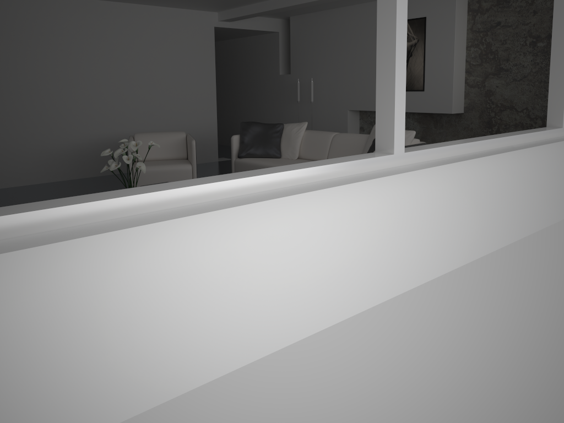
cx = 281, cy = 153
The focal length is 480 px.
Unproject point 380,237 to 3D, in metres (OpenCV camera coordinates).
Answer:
(0.56, 0.48, 2.74)

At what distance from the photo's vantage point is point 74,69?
6.71 m

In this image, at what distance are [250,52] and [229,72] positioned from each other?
2.73ft

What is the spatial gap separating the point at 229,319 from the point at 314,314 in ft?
1.74

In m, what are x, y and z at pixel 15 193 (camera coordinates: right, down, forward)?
(-3.27, 0.49, 5.95)

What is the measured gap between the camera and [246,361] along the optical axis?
2195mm

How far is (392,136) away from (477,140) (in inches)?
32.0

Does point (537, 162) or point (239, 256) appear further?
point (537, 162)

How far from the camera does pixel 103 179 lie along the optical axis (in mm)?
6783

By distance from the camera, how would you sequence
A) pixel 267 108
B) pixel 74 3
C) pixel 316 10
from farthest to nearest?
pixel 267 108
pixel 316 10
pixel 74 3

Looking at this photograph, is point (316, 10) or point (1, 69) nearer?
point (1, 69)

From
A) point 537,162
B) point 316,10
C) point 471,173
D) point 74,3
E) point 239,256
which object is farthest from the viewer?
point 316,10

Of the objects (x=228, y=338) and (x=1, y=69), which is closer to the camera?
(x=228, y=338)

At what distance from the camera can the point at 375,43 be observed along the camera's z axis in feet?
23.9

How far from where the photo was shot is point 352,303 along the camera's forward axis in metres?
2.64

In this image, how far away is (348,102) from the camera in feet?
25.6

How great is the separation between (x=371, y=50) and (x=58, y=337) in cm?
646

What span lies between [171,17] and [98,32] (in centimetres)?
119

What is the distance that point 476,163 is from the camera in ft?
11.0

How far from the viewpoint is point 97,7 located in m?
6.82

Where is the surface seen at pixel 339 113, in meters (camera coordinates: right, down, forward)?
(0.94, -0.65, 7.99)

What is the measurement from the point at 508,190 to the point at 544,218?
79cm

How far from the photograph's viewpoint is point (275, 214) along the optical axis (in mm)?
2222
